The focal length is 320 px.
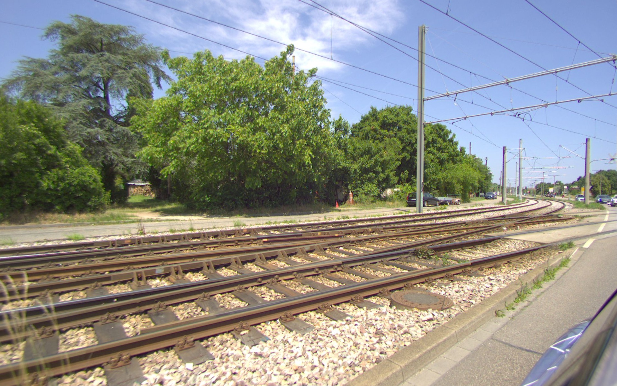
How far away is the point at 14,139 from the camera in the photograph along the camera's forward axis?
477 inches

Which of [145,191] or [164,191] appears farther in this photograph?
[145,191]

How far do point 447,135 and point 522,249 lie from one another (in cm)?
3700

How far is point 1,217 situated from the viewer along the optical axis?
1234cm

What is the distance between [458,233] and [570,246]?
9.66 feet

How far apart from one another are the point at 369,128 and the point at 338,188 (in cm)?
1414

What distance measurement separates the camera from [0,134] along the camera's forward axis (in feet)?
38.5

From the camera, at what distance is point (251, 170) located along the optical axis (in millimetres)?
19819

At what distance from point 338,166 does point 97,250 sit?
78.2 ft

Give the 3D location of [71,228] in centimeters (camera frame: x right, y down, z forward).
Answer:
(-921, 148, 1261)

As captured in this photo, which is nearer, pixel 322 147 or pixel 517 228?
pixel 517 228

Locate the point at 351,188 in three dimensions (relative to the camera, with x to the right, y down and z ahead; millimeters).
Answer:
(4485, -130, 30593)

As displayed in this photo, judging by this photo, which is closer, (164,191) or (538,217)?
(538,217)

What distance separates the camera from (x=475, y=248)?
8933 mm

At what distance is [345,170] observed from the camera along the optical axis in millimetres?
30987

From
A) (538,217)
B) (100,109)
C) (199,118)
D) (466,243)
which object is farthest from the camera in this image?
(100,109)

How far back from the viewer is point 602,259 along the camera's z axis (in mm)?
6957

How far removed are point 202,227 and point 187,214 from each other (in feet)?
28.3

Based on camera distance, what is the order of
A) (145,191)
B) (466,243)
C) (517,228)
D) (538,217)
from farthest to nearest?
(145,191) > (538,217) > (517,228) > (466,243)

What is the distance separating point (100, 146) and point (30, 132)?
1203cm

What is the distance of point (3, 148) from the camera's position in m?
12.0

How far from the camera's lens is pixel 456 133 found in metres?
43.4

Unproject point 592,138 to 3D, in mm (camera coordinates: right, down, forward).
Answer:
(32282, -5474, 35805)
